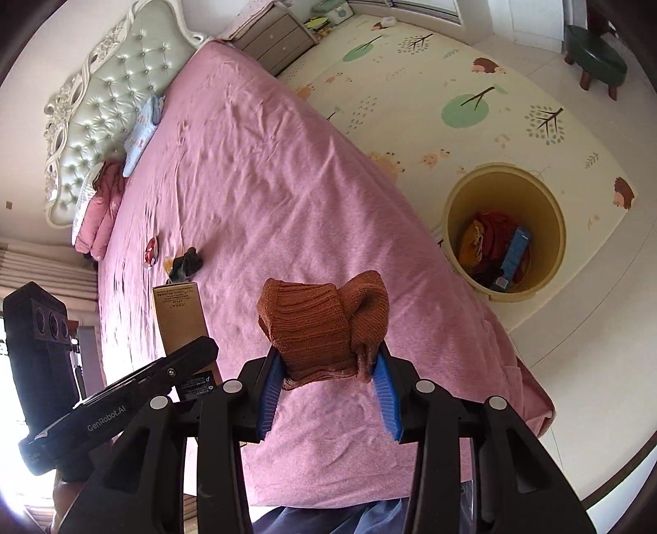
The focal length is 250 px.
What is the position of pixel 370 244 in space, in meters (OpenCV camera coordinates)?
(0.048, -0.036, 0.277)

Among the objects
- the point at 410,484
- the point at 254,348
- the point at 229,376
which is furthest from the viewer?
the point at 229,376

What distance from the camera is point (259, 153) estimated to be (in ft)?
1.352

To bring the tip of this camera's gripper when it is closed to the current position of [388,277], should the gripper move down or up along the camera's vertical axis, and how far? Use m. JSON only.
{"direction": "up", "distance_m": 0.035}

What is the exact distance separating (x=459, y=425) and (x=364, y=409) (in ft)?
0.674

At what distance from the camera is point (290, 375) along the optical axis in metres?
0.110

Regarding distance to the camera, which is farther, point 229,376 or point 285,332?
point 229,376

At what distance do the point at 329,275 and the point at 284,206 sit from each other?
0.431ft

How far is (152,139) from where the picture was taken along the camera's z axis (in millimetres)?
1017

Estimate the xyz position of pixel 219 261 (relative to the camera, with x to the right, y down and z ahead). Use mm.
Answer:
(-191, -28, 421)

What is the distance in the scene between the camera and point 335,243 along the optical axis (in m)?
0.303

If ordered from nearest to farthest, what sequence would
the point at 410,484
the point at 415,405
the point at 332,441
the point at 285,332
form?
the point at 415,405 → the point at 285,332 → the point at 410,484 → the point at 332,441

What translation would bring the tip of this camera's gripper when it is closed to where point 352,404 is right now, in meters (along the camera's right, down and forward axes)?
(0.027, 0.104, 0.120)

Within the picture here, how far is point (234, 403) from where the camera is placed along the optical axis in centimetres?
6.9

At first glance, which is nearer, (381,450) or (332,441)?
(381,450)

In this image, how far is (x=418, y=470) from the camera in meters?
0.046

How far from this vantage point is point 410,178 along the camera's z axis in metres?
0.786

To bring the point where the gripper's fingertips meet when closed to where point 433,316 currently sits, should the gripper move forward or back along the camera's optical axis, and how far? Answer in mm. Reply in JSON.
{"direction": "forward", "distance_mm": 101}

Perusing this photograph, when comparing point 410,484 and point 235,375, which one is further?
point 235,375

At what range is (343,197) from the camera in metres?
0.309

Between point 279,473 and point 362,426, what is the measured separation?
17.3 cm

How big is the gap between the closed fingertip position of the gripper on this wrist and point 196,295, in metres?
0.100

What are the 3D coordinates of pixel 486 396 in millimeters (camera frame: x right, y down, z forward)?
(152, 115, 185)

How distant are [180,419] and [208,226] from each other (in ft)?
1.525

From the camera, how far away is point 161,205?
0.652m

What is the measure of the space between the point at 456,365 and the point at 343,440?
0.495 feet

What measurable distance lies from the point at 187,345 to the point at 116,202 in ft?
5.875
